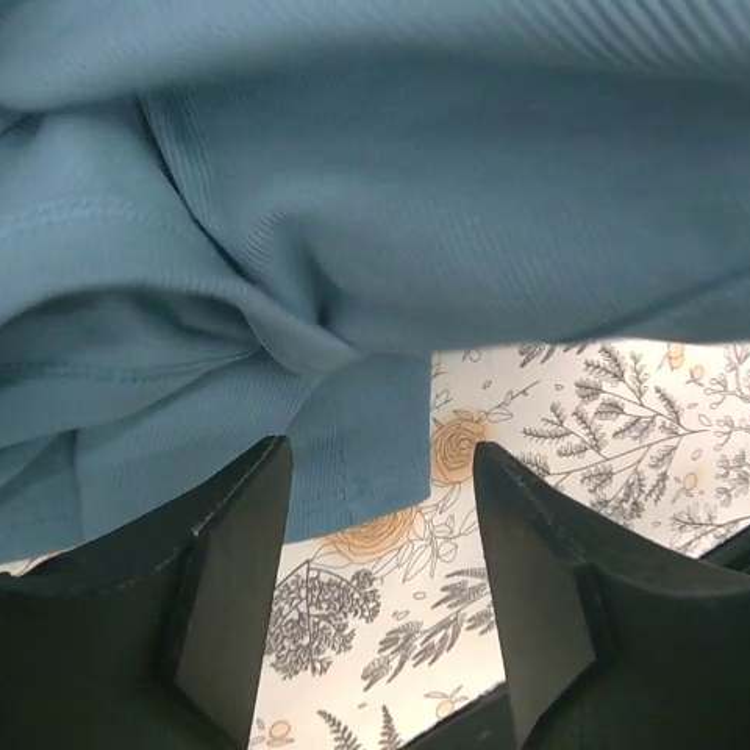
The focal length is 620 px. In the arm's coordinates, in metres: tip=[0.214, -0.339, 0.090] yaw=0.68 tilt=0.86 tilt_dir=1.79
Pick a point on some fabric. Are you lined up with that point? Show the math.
Fabric: at (199, 225)
Where the gripper would land if lowered vertically: (308, 417)
Error right in the image ≈ -0.040 m
Error up in the image ≈ 0.052 m
Image right, in the arm's axes = (cos(yaw), sin(yaw)) = (cos(0.68), sin(0.68)) = (0.778, 0.629)
Image up, in the arm's axes = (-sin(yaw), cos(yaw)) = (-0.629, 0.778)
Move = error right × image right + error up × image up = -0.040 × (0.778, 0.629) + 0.052 × (-0.629, 0.778) = (-0.064, 0.015) m
Target = tip + move = (0.214, -0.339) + (-0.064, 0.015) = (0.150, -0.324) m
Length of the move = √((-0.064)² + 0.015²) = 0.066 m
Lined up (within 0.02 m)? 0.066 ≥ 0.02, so no
